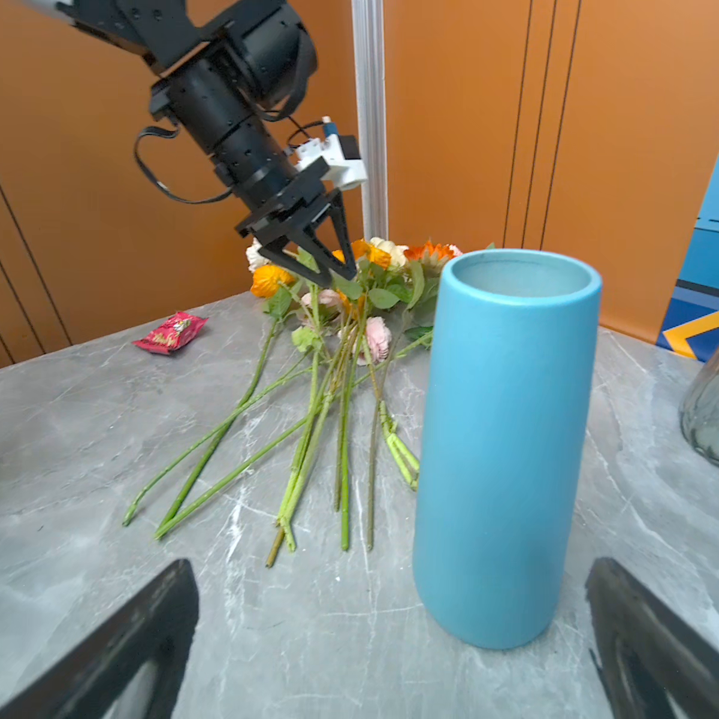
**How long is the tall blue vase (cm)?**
approx. 22.0 cm

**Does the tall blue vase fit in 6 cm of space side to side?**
no

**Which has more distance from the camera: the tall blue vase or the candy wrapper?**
the candy wrapper

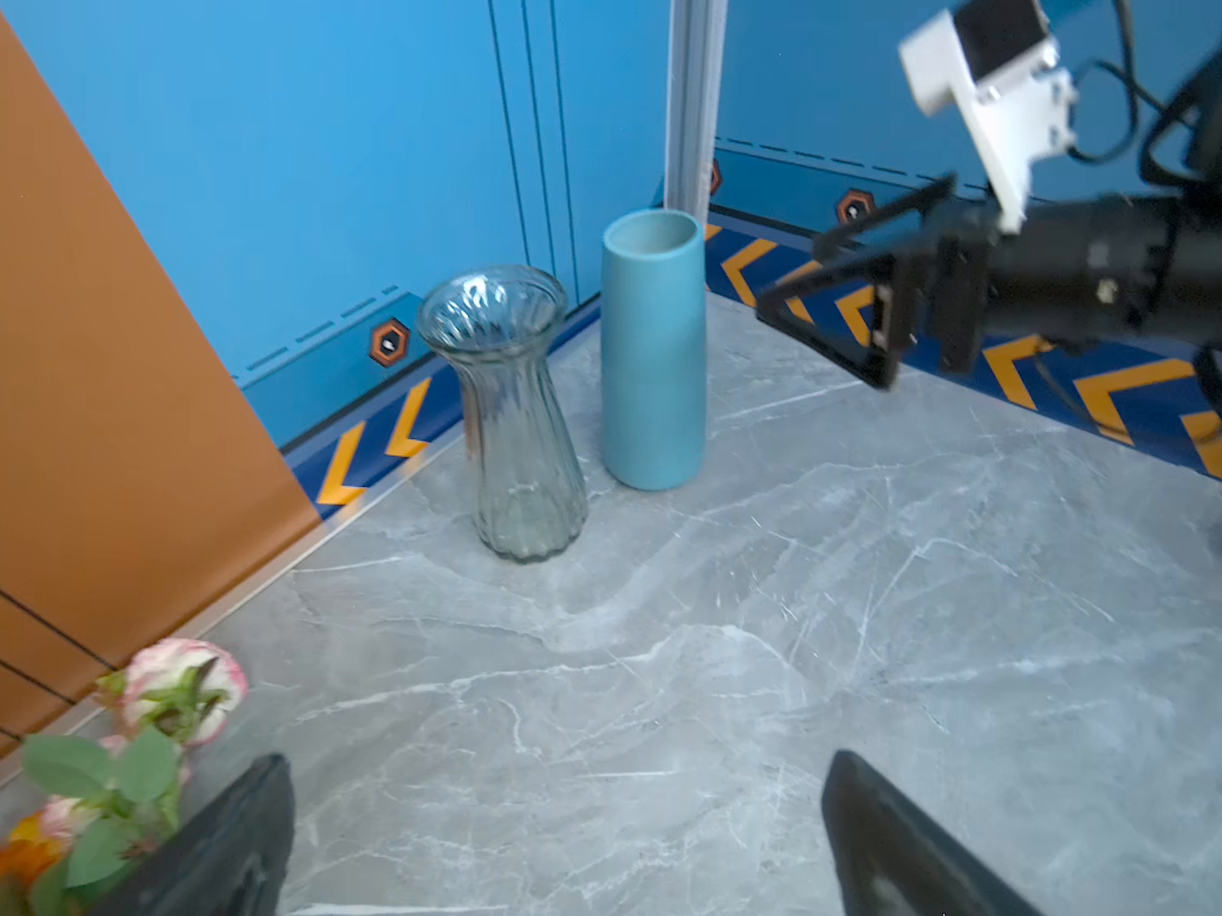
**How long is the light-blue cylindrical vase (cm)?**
approx. 22.2 cm

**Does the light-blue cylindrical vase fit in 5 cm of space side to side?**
no

